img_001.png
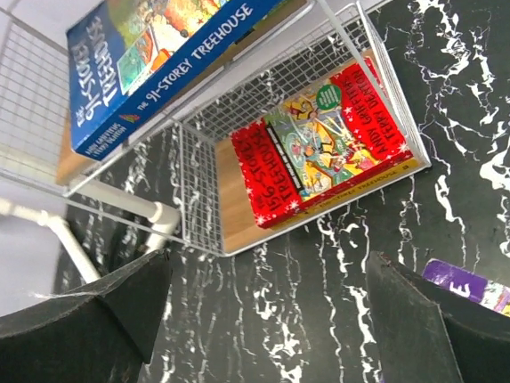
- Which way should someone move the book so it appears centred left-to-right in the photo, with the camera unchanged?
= right
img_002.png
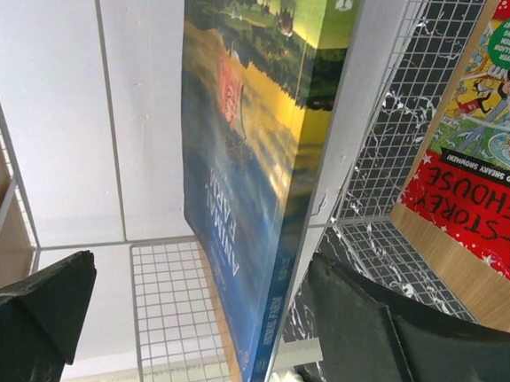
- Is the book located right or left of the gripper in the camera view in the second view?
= right
